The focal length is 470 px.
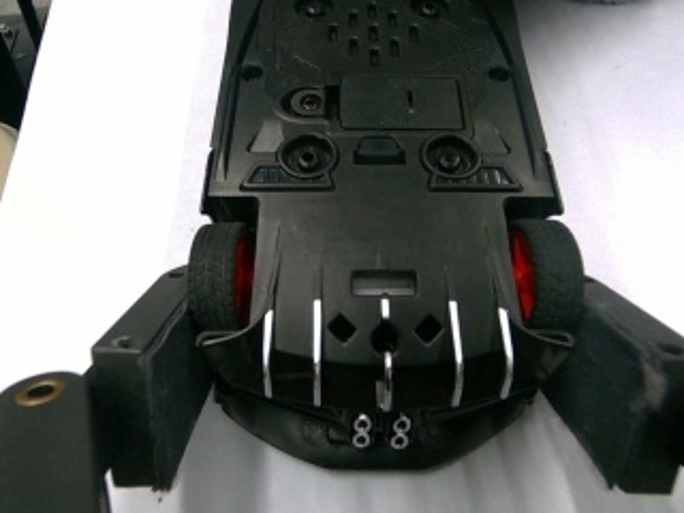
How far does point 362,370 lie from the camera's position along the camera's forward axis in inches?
2.67

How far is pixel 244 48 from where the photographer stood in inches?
3.74

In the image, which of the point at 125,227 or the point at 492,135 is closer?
the point at 492,135

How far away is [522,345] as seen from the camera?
0.071 m

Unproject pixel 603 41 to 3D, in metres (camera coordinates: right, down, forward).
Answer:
(0.083, -0.069, 0.150)

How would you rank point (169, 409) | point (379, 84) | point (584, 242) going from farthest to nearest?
1. point (584, 242)
2. point (379, 84)
3. point (169, 409)

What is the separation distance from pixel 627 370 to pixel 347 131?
0.193ft

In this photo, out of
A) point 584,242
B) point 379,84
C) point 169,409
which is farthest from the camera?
point 584,242

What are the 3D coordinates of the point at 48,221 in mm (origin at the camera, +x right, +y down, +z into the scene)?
(-77, -9, 118)

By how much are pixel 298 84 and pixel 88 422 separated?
6.7 cm

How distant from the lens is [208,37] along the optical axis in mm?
152

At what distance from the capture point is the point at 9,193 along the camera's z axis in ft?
0.401

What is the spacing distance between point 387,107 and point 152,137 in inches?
3.06

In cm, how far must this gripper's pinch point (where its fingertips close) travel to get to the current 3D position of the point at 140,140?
7.8

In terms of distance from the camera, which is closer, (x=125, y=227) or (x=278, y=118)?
(x=278, y=118)

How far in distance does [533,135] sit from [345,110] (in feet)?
0.115

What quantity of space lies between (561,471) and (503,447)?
0.013 meters

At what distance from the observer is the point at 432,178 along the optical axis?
0.080 m

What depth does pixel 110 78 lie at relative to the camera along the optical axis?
143 mm

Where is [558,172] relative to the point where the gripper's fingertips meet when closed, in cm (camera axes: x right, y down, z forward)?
(5.3, -3.1, 1.3)

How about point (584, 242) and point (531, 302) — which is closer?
point (531, 302)

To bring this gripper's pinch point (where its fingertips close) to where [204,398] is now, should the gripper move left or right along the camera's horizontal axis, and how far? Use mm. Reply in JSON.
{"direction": "left", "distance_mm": 29}

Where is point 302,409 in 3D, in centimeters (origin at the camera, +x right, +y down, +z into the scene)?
(-0.7, 2.6, 7.8)

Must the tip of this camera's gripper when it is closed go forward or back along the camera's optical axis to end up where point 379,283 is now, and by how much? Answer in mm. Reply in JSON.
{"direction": "back", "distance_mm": 40}

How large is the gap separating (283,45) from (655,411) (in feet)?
0.293

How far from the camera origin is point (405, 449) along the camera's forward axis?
0.259 feet

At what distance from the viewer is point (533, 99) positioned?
0.297 ft
